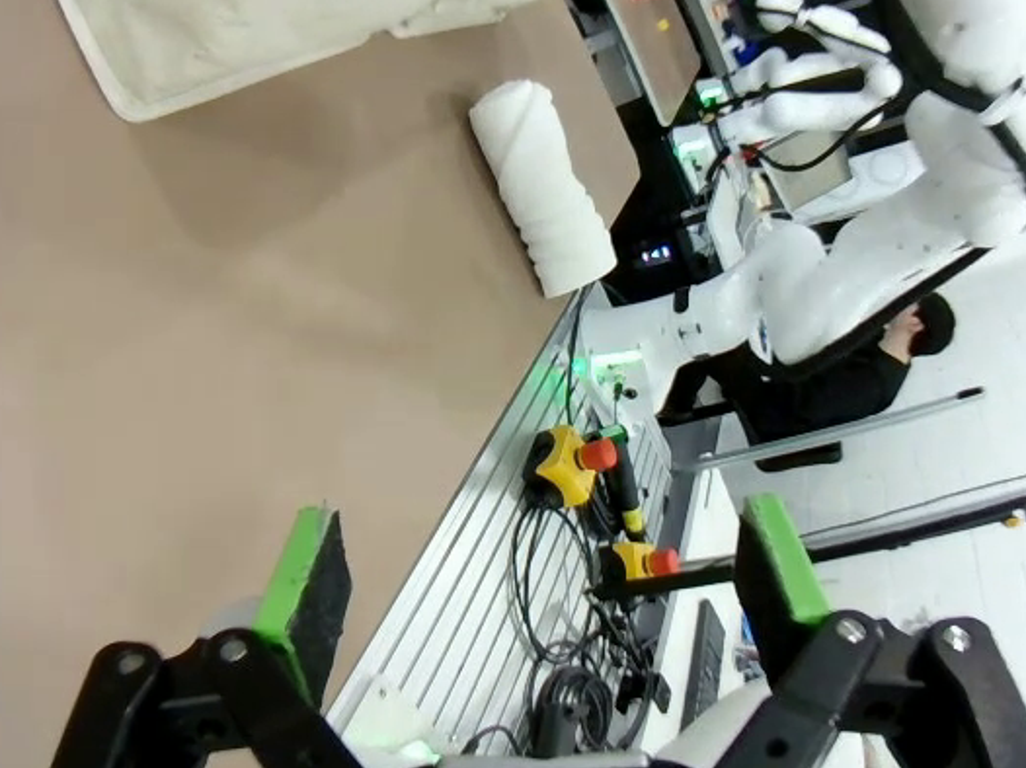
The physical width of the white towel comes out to 2.9 inches.
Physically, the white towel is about 8.1 inches in length.
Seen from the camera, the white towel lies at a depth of 25.9 inches.
